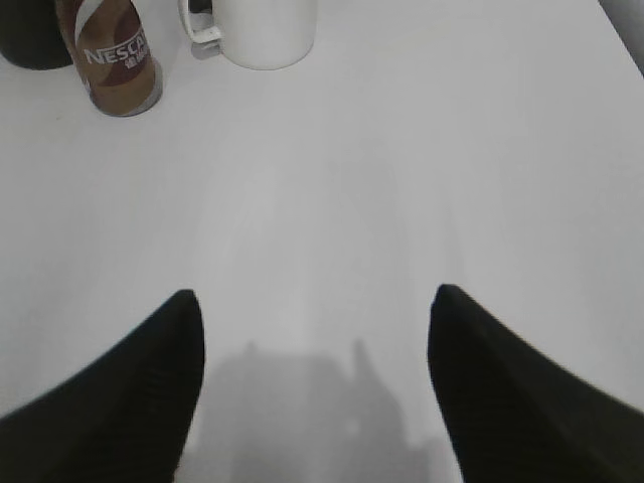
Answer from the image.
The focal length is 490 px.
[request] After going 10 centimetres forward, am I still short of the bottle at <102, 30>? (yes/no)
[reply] yes
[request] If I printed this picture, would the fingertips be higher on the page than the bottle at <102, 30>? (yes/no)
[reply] no
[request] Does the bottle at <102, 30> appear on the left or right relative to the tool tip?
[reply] left
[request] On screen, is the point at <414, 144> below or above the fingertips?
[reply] above
